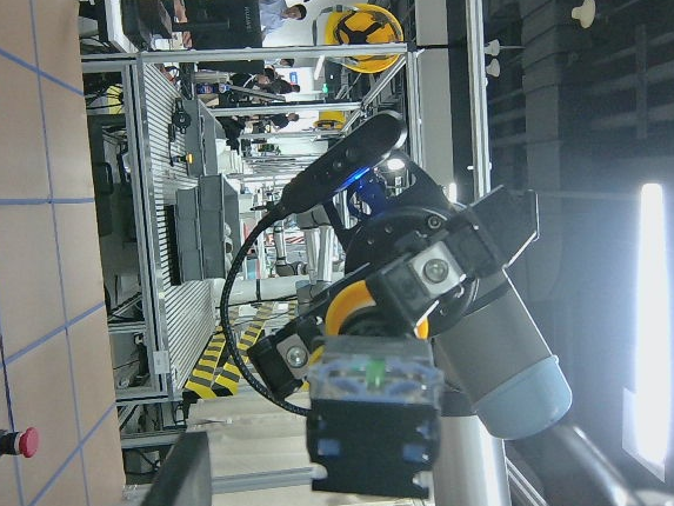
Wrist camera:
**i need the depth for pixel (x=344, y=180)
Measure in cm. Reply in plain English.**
It's 31.7 cm away.

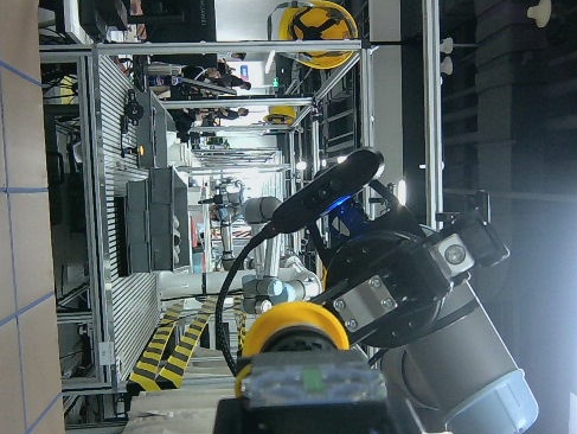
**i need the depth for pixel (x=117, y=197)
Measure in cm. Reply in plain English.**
It's 198.1 cm away.

